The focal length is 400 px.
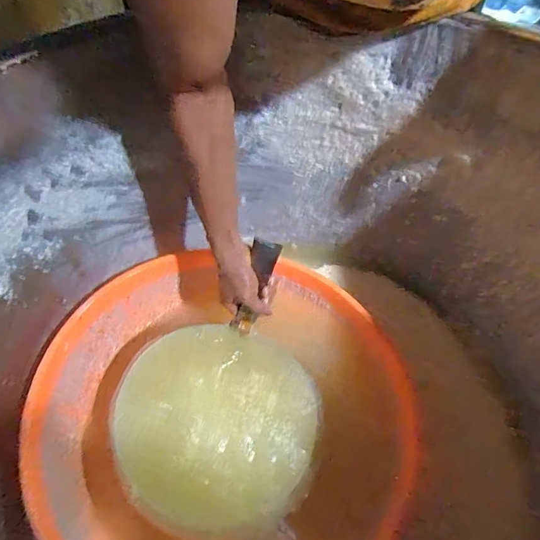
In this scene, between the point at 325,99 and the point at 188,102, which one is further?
the point at 325,99

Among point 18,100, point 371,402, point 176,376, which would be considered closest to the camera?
point 18,100

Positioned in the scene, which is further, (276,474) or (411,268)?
(411,268)

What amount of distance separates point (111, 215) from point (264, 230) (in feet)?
0.968

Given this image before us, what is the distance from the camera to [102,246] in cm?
64.4

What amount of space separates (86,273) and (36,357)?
15.0 cm

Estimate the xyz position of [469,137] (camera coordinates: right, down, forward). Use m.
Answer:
(0.252, -0.166, 0.542)

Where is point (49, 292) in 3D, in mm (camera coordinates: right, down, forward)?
(-329, 34, 579)

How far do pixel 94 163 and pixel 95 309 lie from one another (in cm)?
21.8

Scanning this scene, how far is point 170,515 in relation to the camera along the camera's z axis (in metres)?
0.489

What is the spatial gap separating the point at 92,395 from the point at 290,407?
1.103 feet

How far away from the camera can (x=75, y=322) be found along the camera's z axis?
59.5 cm

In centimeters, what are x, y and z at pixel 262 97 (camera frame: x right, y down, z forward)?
(-1.2, -23.6, 58.3)

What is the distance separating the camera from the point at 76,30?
469 millimetres

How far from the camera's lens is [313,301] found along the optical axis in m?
0.741

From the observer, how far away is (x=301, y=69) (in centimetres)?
55.0

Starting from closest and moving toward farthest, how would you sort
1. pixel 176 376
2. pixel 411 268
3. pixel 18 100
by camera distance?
pixel 18 100
pixel 176 376
pixel 411 268

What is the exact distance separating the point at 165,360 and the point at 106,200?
25.6 cm

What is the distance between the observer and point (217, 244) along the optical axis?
1.805ft

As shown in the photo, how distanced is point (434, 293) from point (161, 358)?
18.75 inches

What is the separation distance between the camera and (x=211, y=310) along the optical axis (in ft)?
2.580

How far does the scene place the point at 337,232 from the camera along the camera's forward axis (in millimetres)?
776

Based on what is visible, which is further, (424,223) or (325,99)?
(424,223)
